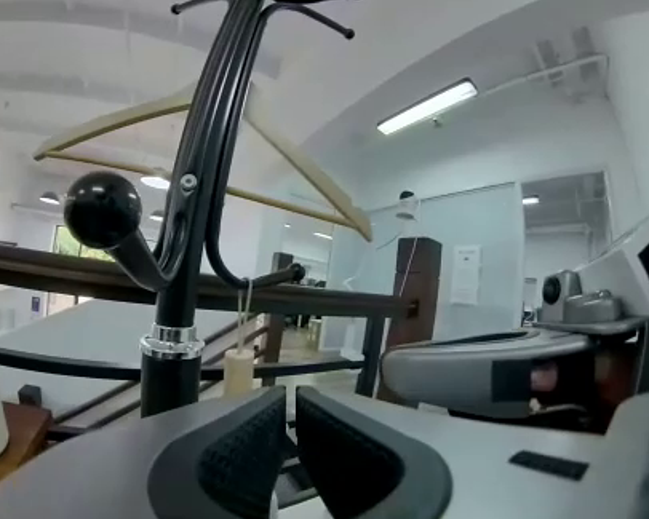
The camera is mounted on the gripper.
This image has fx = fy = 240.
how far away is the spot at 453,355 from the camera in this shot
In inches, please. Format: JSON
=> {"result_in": 4}
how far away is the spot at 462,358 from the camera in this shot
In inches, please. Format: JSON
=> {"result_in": 4}
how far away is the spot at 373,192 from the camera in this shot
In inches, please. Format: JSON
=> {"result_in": 147}
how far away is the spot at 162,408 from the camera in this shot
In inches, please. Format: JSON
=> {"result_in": 6}
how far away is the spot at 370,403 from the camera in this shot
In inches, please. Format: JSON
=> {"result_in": 3}
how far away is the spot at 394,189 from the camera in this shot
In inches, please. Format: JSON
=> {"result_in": 134}
